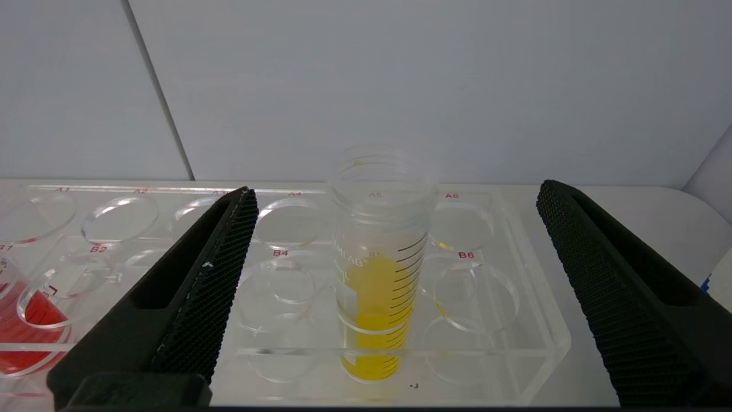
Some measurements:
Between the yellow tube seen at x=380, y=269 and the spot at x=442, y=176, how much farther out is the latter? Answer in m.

0.190 m

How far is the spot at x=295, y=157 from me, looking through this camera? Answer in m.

0.283 m

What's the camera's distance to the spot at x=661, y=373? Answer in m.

0.070 m

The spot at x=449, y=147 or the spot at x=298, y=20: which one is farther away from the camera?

the spot at x=449, y=147

